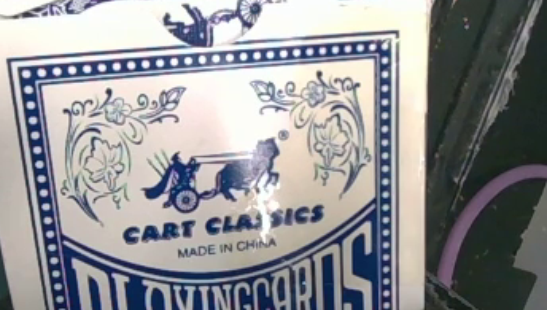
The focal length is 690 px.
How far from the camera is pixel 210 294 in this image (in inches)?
4.02

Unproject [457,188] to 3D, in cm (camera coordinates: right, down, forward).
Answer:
(9.8, 1.8, 36.6)

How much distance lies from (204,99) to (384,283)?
4.1 centimetres

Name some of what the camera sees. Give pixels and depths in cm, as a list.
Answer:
- card box (221, 298): 10.3 cm

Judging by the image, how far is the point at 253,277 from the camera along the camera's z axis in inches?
4.04

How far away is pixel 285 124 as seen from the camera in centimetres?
9.8

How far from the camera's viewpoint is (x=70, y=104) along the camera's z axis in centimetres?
9.1

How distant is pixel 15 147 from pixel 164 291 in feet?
0.097

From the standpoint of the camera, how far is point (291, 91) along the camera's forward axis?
0.097m

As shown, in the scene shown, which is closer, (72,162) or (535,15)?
(72,162)

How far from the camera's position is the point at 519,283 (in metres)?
0.382

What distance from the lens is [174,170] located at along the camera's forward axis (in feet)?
0.316

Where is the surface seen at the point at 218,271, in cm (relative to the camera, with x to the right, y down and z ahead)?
(-0.8, 1.7, 10.1)

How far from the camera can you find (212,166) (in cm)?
9.7

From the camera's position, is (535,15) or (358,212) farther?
(535,15)
